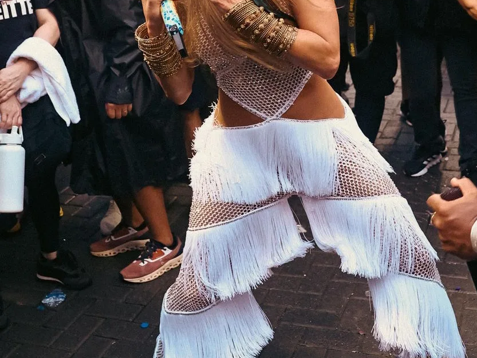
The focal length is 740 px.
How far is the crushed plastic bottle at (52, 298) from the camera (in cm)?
365.2
